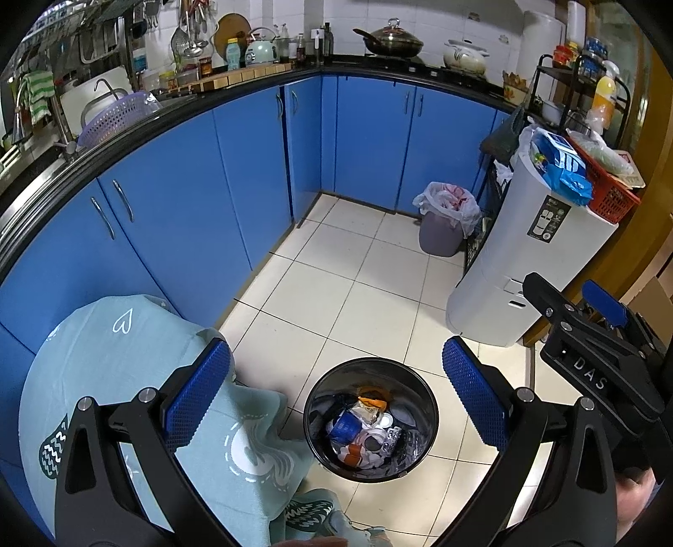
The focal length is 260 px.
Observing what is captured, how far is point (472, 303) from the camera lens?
837 mm

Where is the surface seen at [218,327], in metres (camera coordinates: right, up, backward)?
(-0.459, -0.219, -0.931)

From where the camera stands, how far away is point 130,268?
0.482 m

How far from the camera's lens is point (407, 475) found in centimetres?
61.0

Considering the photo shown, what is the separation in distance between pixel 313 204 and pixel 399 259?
23.86 inches

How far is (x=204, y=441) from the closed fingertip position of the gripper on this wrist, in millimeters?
218

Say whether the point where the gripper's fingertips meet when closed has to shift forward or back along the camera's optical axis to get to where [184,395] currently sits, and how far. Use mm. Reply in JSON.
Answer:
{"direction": "back", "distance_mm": 64}

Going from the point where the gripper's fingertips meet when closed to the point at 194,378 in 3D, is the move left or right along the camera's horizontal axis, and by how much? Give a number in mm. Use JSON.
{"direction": "left", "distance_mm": 48}

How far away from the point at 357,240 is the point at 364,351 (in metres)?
0.584

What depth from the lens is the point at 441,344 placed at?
925mm

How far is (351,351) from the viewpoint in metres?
0.906

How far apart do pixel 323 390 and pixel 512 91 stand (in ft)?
4.685

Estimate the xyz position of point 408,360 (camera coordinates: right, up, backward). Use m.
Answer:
(0.266, -0.324, -0.882)

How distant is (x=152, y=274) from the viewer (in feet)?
1.843

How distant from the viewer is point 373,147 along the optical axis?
3.877 ft

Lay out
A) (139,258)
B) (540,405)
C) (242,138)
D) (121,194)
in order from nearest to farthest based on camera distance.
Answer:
(540,405)
(121,194)
(139,258)
(242,138)

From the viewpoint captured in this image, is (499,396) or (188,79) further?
(188,79)

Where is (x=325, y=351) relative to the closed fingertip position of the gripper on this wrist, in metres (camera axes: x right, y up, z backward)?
(-0.036, -0.250, -0.773)

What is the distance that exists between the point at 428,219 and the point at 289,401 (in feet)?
3.141

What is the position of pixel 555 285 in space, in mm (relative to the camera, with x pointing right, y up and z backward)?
(689, -42, -598)

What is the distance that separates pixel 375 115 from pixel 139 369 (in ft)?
4.109

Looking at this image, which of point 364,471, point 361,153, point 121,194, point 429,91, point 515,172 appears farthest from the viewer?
point 361,153

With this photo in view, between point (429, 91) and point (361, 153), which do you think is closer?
point (429, 91)

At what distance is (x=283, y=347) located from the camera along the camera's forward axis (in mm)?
906

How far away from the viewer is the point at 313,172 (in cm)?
130.5

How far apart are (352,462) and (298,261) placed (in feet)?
2.895

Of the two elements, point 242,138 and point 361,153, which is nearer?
point 242,138
